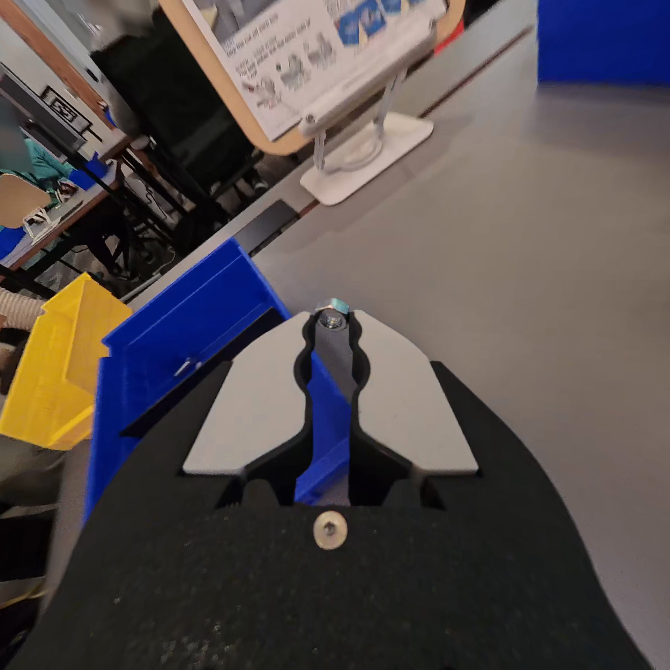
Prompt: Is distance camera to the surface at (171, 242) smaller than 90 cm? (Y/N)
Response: N

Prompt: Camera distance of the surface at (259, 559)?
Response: The distance between the lens and the surface at (259, 559) is 4.5 cm.

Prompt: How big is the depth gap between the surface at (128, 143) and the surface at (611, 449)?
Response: The distance from the camera to the surface at (128, 143) exceeds that to the surface at (611, 449) by 146.8 cm.

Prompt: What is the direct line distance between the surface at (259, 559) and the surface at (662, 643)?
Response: Measured in 3D, the distance from the surface at (259, 559) to the surface at (662, 643) is 24.2 cm.

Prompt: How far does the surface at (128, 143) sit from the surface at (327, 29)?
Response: From the surface at (327, 29) to the surface at (128, 143) it is 193.5 cm.

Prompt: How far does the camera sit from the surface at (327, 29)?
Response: Seen from the camera, the surface at (327, 29) lies at a depth of 34.8 cm.

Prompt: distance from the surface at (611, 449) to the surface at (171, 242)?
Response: The straight-line distance between the surface at (611, 449) and the surface at (171, 242) is 271.1 cm.

